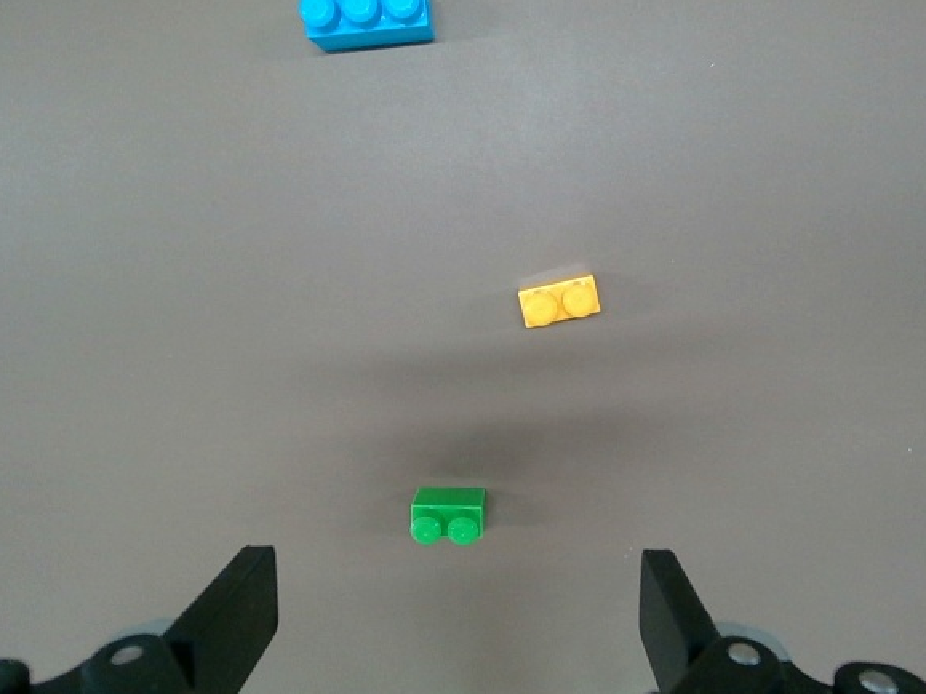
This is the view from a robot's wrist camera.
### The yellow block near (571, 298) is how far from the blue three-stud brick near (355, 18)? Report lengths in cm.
about 26.5 centimeters

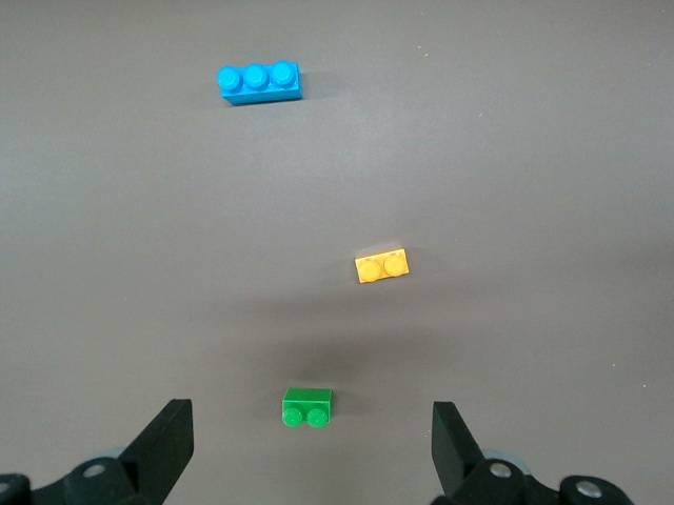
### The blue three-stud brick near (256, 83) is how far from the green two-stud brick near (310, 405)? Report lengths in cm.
about 40.2 centimeters

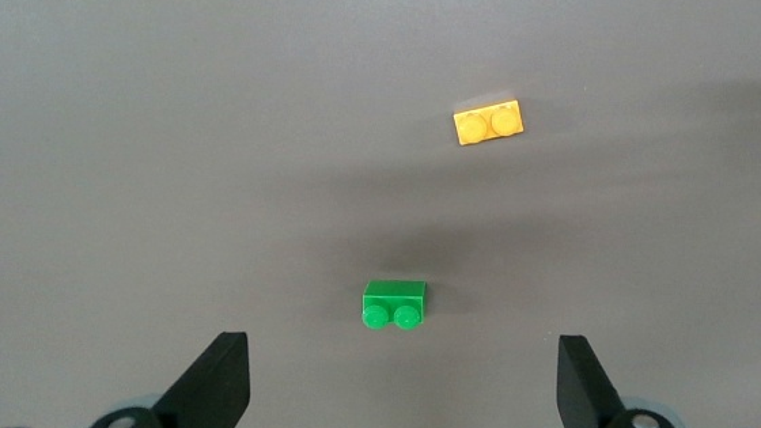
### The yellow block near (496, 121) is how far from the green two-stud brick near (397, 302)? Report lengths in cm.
about 21.1 centimeters

